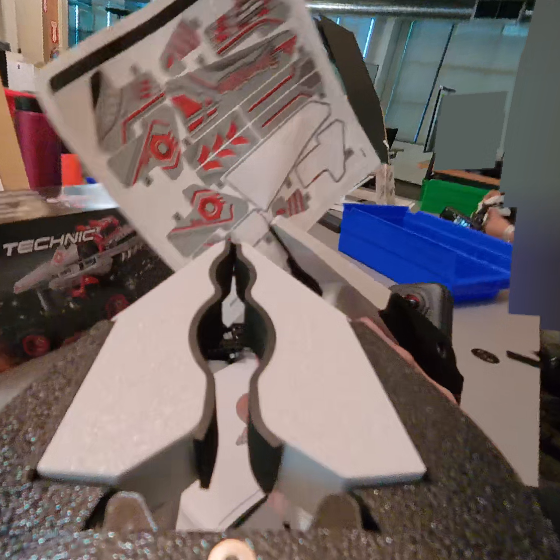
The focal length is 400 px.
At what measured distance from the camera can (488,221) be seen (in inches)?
43.16

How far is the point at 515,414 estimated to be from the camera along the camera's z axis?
465 mm

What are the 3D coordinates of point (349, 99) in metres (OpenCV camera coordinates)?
(0.191, -0.514, 1.203)

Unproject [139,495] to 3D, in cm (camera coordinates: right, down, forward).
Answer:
(-2.3, 3.5, 6.2)

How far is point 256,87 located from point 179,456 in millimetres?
145

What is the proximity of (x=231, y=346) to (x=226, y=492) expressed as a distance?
0.529 feet

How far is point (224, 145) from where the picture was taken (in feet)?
0.527

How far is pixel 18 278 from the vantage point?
325 mm

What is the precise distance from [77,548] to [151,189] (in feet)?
0.401

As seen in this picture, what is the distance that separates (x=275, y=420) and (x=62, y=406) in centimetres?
4.0

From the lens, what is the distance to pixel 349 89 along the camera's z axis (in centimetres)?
121.6

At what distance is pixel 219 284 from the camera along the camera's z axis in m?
0.117

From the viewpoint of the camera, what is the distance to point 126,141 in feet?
0.463

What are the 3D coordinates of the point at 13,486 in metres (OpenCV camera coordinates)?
(-0.041, 0.032, 0.057)

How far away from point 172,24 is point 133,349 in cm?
12.5

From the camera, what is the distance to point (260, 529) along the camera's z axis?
10.54 inches

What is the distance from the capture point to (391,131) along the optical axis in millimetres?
4467
